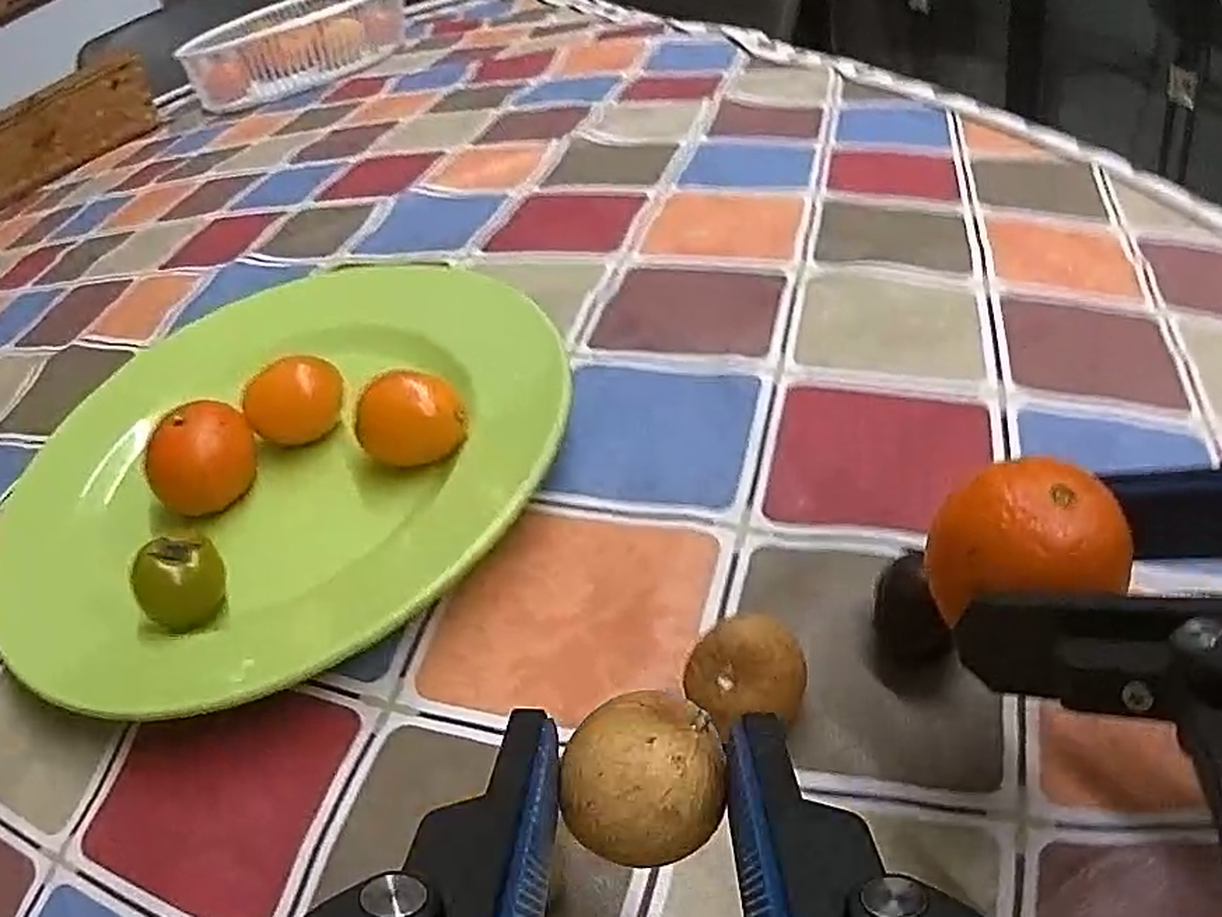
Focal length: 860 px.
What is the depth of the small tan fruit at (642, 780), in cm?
12.3
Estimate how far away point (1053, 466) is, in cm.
14.5
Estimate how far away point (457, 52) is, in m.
0.722
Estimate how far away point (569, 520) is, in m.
0.246
